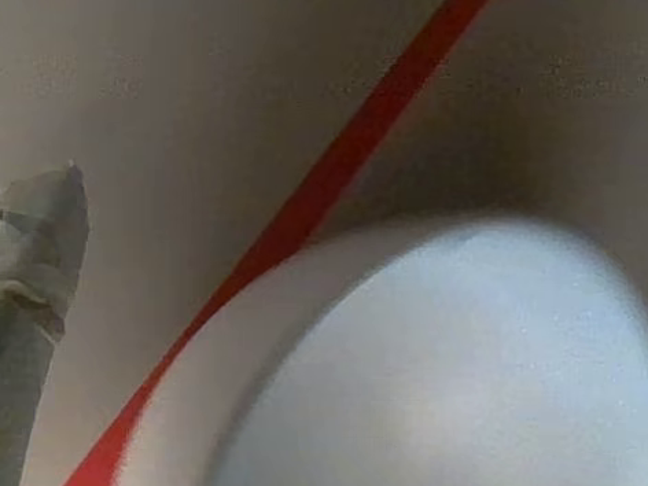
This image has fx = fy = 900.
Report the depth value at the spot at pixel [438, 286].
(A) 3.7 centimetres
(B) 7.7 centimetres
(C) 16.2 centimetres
C
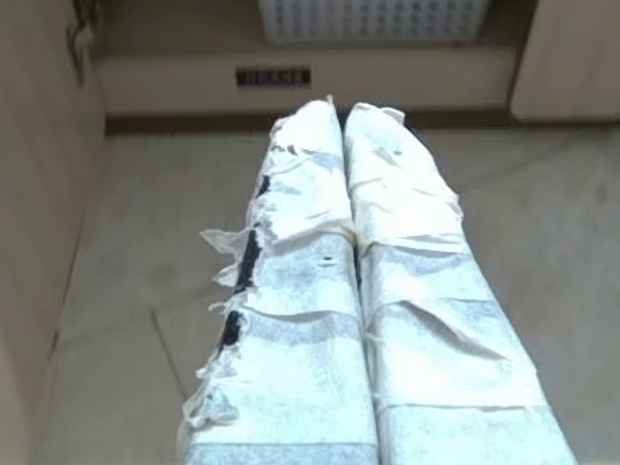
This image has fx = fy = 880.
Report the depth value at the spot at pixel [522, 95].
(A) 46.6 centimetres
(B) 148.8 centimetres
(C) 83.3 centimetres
C
